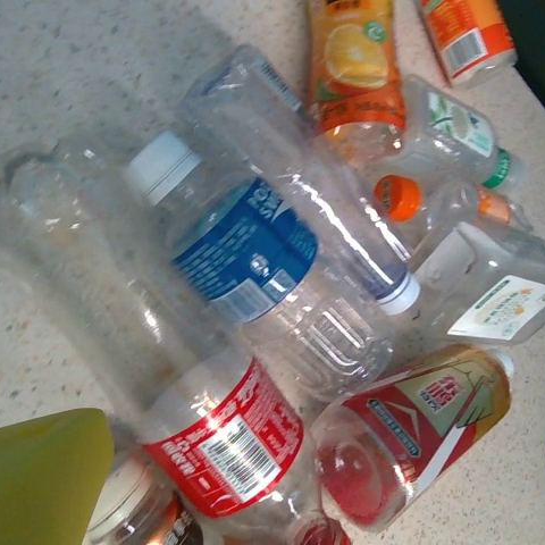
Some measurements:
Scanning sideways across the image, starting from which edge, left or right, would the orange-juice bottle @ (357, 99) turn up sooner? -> right
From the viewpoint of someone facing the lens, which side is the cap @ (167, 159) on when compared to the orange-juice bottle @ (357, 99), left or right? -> right
